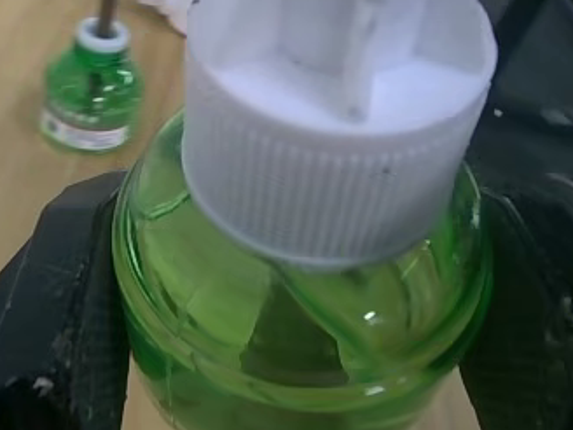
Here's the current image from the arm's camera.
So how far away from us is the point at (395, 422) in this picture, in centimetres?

About 7.9 cm.

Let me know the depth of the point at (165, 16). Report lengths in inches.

15.4 in or so.

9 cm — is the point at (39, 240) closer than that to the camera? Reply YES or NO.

YES

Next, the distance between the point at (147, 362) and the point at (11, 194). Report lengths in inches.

The distance is about 9.3 in.

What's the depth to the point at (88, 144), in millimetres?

It's roughly 304 mm from the lens.

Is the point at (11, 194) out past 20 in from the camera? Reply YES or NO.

NO

